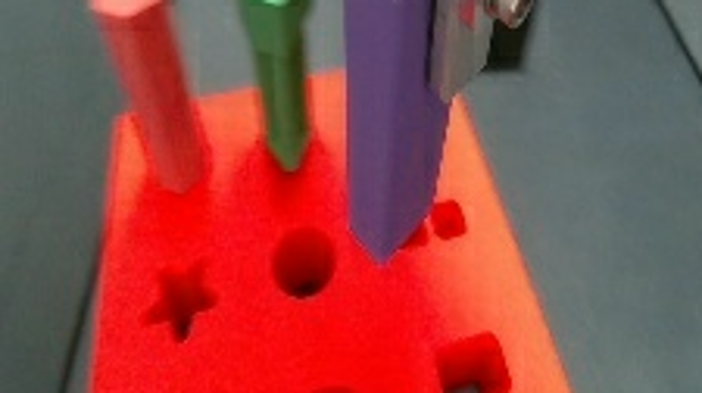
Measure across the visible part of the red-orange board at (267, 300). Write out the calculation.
Real span ≈ 23.4 cm
Edges: (101, 300), (535, 300)
Span in pixels = 535 − 101 = 434 px
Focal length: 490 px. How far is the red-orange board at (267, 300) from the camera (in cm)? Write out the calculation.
Distance = focal length × real span / span in pixels = 490 × 23.4 / 434 = 26.4 cm
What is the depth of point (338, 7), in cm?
47.9
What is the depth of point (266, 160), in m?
0.312
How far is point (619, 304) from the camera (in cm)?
32.8
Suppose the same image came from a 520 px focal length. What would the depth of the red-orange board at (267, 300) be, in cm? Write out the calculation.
Distance = focal length × real span / span in pixels = 520 × 23.4 / 434 = 28.0 cm
